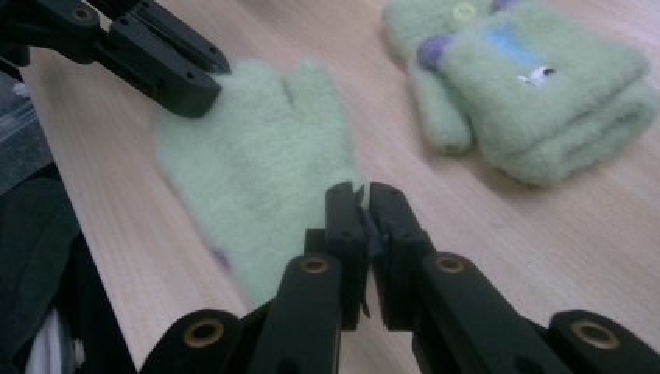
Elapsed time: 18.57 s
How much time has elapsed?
The elapsed time is 18.57 s.
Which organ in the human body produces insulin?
The pancreas
Give the 3D distance separating the mitten at <257, 156> and the surface at <484, 183>. Use a full sentence.
The vector from the mitten at <257, 156> to the surface at <484, 183> has a length of 9.4 cm.
How far from the camera would you say the surface at <570, 232> is? Use a full sentence.
The camera sees the surface at <570, 232> at a depth of 12.6 cm.
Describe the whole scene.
Black robotic grippers reach over a light wood-grain table with pale green fuzzy mittens on it. One mitten lies flat near the grippers, while a folded green bundle with purple accents, a button and an eye-like decoration sits at the upper right. Dark fabric is visible past the table's edge on the left.
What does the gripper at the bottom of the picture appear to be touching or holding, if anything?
Its closed jaws are at the edge of the flat green mitten, but it isn't clear whether they are gripping it.
Checking: how far is the mitten at <257, 156> from my camera right now? Use a full sentence.
Measured from the camera, the mitten at <257, 156> is 13.6 cm away.
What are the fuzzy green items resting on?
The fuzzy green items are resting on a light wood-grain tabletop.
